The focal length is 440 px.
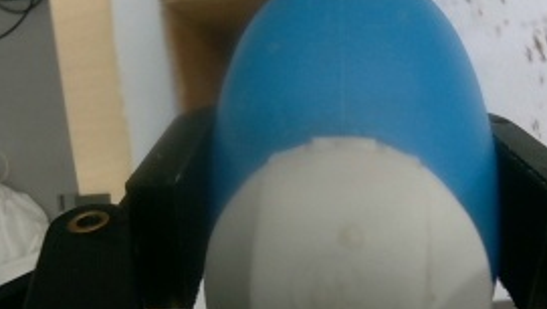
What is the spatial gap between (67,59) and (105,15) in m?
0.070

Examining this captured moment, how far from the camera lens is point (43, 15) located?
1224mm

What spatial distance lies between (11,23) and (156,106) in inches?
40.73

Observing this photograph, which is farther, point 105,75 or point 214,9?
point 105,75

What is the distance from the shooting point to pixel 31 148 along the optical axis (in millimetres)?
1274

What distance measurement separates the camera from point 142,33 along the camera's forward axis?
0.478 metres

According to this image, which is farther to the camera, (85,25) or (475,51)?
(85,25)

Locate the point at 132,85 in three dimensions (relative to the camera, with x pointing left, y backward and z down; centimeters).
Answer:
(15.5, -48.6, -7.6)

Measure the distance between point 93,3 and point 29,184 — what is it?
0.964m

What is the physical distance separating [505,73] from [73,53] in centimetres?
46.5

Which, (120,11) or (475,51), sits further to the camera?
(120,11)

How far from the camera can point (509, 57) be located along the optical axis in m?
0.401

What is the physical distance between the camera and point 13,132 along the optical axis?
128.1 centimetres

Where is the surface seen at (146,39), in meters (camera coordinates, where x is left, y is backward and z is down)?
(0.138, -0.477, -0.126)

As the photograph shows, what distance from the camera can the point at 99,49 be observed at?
498 millimetres

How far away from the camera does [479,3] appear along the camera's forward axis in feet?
1.321

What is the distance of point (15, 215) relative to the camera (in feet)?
4.143
